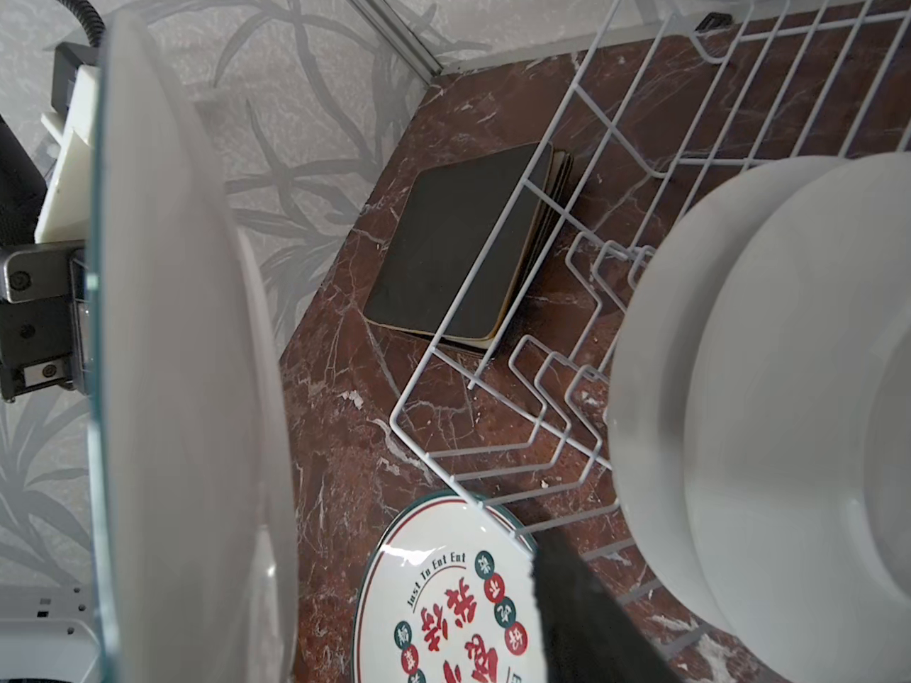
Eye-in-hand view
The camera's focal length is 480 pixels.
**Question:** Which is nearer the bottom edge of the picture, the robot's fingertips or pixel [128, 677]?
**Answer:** Pixel [128, 677].

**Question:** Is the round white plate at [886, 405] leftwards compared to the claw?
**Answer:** no

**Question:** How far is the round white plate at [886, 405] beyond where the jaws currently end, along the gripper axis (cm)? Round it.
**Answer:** Roughly 6 centimeters.

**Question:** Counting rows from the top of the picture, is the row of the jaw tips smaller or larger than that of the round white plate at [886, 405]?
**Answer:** Larger.

